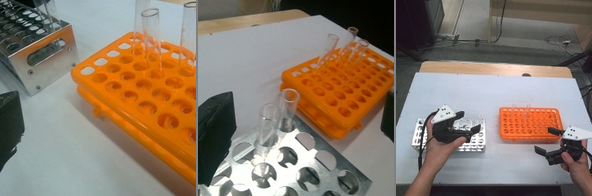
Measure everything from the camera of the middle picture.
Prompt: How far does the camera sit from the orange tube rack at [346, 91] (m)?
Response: About 0.281 metres.

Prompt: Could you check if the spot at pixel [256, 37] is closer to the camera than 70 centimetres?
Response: Yes

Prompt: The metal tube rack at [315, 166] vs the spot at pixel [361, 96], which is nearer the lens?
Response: The metal tube rack at [315, 166] is the nearer one.

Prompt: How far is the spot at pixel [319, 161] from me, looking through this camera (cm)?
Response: About 14.7 centimetres from the camera.

